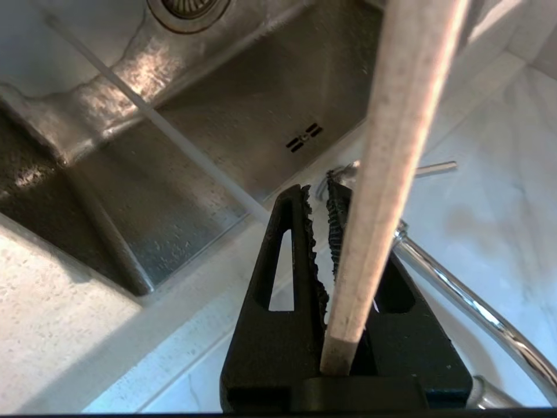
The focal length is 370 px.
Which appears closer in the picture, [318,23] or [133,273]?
[133,273]

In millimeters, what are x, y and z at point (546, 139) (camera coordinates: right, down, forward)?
(398, -104, 547)

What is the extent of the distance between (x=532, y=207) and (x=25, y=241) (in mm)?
563

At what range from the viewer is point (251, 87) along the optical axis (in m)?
0.481

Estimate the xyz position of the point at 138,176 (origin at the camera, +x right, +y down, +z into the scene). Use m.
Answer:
(-0.163, -0.037, 0.432)

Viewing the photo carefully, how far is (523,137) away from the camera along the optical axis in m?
0.550

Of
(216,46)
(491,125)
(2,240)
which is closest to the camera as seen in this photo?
(2,240)

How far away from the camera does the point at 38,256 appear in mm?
225

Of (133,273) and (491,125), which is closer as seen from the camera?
(133,273)

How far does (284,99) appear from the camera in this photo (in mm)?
474

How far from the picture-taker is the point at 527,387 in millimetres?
393

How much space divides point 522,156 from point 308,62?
338 mm

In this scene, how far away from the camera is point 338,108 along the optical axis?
46.7cm

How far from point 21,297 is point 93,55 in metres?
0.268

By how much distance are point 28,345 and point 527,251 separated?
0.538 meters

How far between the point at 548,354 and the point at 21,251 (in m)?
0.513

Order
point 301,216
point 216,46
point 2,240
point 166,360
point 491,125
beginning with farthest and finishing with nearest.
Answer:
1. point 491,125
2. point 216,46
3. point 166,360
4. point 2,240
5. point 301,216

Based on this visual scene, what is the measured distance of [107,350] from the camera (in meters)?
0.354

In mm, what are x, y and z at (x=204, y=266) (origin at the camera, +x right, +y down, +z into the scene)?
(-78, 59, 389)

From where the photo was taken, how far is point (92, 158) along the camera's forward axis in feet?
1.450

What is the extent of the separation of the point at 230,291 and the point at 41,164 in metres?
0.251

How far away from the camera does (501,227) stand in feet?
1.590

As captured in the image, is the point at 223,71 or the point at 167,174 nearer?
the point at 167,174
